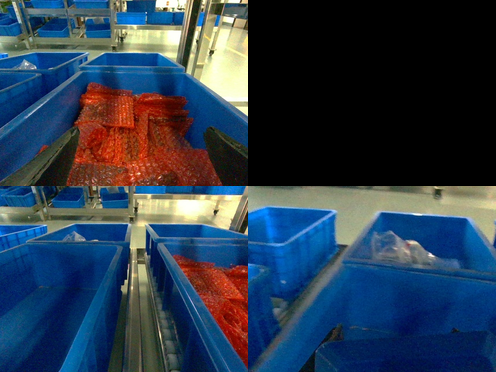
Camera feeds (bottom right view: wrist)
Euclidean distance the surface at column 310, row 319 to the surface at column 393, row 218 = 65.0 cm
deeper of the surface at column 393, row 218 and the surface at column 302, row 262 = the surface at column 393, row 218
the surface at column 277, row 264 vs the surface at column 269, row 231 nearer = the surface at column 277, row 264
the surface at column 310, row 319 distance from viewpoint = 33.2 cm
